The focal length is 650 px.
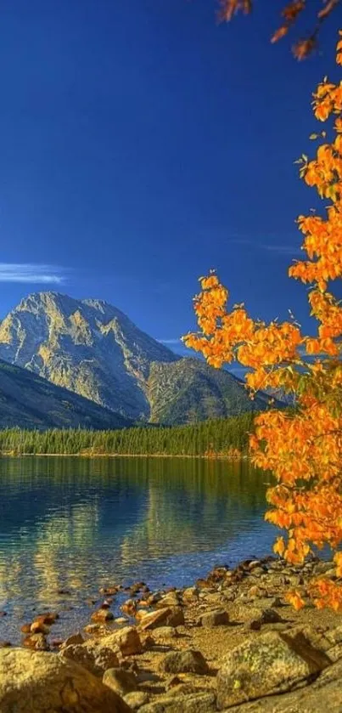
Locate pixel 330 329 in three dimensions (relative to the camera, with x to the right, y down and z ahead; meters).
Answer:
(2.79, -0.48, 11.32)

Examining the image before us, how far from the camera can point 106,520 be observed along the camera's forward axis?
7931 cm

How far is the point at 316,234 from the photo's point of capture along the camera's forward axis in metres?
10.7

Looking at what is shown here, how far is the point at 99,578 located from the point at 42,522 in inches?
1330

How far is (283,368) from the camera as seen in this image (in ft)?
37.0

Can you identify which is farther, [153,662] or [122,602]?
[122,602]

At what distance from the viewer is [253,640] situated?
635 inches

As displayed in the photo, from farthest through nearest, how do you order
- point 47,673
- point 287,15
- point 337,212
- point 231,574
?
point 231,574, point 47,673, point 337,212, point 287,15

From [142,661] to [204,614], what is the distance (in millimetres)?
6422

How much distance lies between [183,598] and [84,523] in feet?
136

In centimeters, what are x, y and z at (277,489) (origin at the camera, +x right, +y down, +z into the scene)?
(209, 260, 1263)

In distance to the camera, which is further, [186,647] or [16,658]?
[186,647]

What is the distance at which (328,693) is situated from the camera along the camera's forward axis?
531 inches

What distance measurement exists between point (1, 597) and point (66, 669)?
2731 centimetres

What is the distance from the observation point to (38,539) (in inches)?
2525

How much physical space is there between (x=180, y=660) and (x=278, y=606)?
11.9m

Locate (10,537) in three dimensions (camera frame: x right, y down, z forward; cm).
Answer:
(-1624, 1830, 6550)

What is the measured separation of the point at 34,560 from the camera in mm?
52219

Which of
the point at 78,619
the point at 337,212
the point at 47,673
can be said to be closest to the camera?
the point at 337,212

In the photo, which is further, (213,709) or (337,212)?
(213,709)

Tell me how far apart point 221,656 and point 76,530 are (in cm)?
4933

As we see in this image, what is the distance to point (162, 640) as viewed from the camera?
2738 centimetres

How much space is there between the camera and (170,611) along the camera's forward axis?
3070 centimetres
